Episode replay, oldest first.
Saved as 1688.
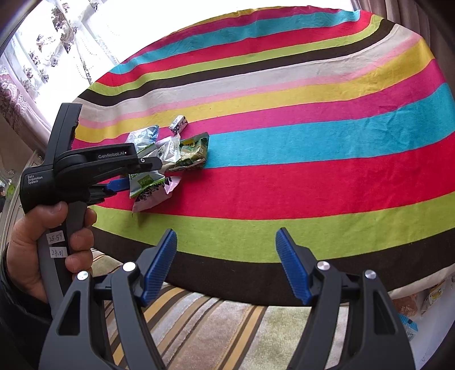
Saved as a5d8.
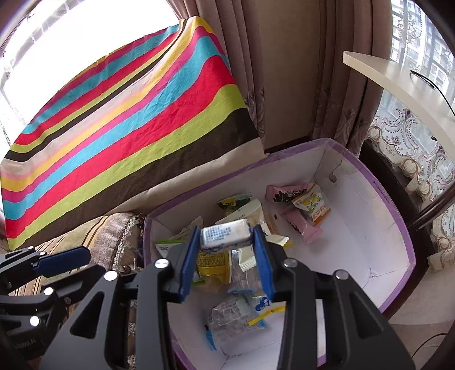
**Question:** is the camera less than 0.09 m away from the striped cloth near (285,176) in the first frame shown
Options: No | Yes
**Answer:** No

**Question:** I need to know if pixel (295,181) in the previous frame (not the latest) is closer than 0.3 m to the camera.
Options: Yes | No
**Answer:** Yes

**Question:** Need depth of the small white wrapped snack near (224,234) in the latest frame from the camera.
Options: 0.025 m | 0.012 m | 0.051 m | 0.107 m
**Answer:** 0.107 m

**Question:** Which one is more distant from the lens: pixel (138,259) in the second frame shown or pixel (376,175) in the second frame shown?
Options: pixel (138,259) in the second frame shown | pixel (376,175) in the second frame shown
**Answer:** pixel (376,175) in the second frame shown

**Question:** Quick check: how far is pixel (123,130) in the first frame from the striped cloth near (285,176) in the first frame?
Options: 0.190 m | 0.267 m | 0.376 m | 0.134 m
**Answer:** 0.376 m

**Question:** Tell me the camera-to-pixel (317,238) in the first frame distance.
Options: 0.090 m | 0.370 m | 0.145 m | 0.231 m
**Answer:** 0.145 m

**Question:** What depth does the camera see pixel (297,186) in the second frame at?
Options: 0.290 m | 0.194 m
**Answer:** 0.290 m

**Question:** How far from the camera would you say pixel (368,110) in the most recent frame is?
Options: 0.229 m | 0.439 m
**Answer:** 0.439 m

